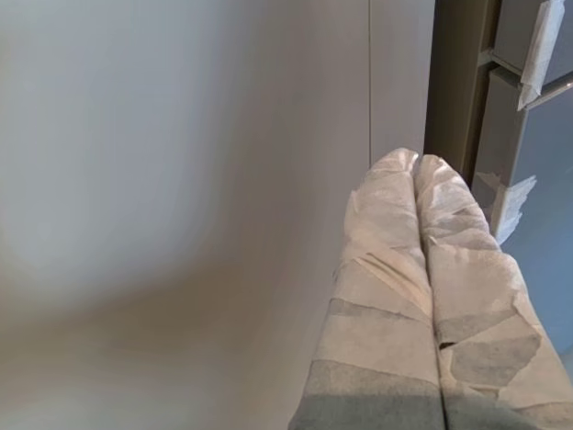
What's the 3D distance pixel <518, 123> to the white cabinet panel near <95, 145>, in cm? Around 34.5 cm.
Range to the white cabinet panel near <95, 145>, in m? The camera is 0.403 m from the white cabinet panel near <95, 145>.
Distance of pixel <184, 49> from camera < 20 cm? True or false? false
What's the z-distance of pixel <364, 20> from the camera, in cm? Pixel <364, 20> sits about 45.1 cm away.
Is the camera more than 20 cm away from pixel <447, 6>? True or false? true
